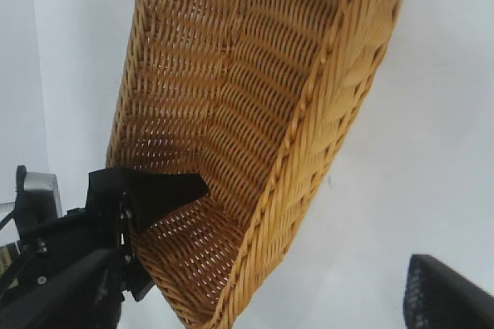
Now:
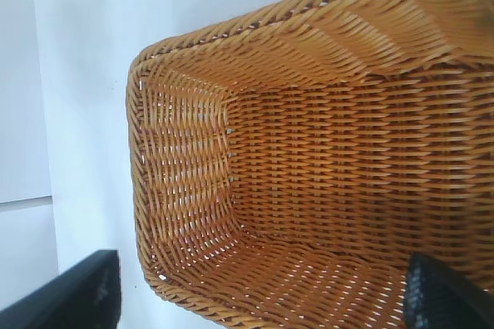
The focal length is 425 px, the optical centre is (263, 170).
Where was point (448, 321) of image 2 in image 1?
on the gripper
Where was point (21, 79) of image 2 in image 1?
[20, 82]
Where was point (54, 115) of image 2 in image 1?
[54, 118]
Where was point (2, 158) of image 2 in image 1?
[2, 161]
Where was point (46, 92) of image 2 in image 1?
[45, 95]
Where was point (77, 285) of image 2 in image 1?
on the gripper
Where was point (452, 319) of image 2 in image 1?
on the gripper
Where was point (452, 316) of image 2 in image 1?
on the gripper
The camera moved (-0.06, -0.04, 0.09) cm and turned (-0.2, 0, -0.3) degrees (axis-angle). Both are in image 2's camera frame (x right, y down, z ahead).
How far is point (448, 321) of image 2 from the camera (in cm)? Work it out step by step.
Same point in image 1: it moves with the camera, so can't triangulate
Estimated depth: about 9.9 cm
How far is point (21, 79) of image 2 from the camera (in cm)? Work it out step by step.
Same point in image 1: (20, 82)
Lens distortion: small
With the camera's turn undone = (20, 82) rotated by (0.2, 0, 0.3) degrees = (20, 79)
Disparity in x = 20 - 21 = -1 px, too small to triangulate
Estimated depth: about 67.6 cm
